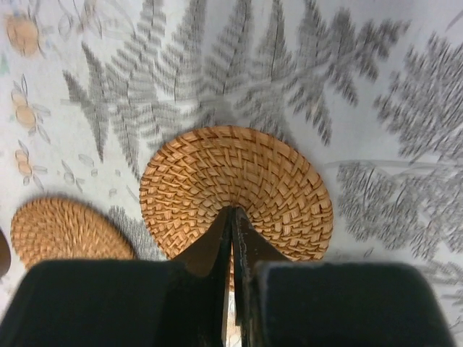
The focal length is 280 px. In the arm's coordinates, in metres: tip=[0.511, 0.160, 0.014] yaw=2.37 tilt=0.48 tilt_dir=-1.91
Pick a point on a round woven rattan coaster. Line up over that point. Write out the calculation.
Round woven rattan coaster: pixel (211, 169)
Spot straight below the gripper: (235, 205)
Gap right in the image: about -0.011 m
Gap up in the image: about 0.023 m
Image right, in the arm's axes = (cos(yaw), sin(yaw)) = (cos(2.37), sin(2.37)) = (-0.717, 0.697)
Image up, in the arm's axes = (-sin(yaw), cos(yaw)) = (-0.697, -0.717)
Move = gap right * image right + gap up * image up = -0.011 * (-0.717, 0.697) + 0.023 * (-0.697, -0.717) = (-0.008, -0.024) m
Goal = tip + move = (0.511, 0.160) + (-0.008, -0.024) = (0.503, 0.136) m
Length of the move = sqrt((-0.008)^2 + (-0.024)^2) = 0.025 m
Lined up already (within 0.02 m)? 0.025 >= 0.02, so no
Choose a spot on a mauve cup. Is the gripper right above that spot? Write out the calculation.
Mauve cup: pixel (5, 256)
Spot straight below the gripper: (235, 205)
Gap right in the image: about -0.180 m
Gap up in the image: about -0.066 m
Image right, in the arm's axes = (cos(yaw), sin(yaw)) = (cos(2.37), sin(2.37)) = (-0.717, 0.697)
Image up, in the arm's axes = (-sin(yaw), cos(yaw)) = (-0.697, -0.717)
Move = gap right * image right + gap up * image up = -0.180 * (-0.717, 0.697) + (-0.066) * (-0.697, -0.717) = (0.175, -0.078) m
Goal = tip + move = (0.511, 0.160) + (0.175, -0.078) = (0.686, 0.082) m
Length of the move = sqrt(0.175^2 + (-0.078)^2) = 0.192 m
Lined up (within 0.02 m)? 0.192 >= 0.02, so no
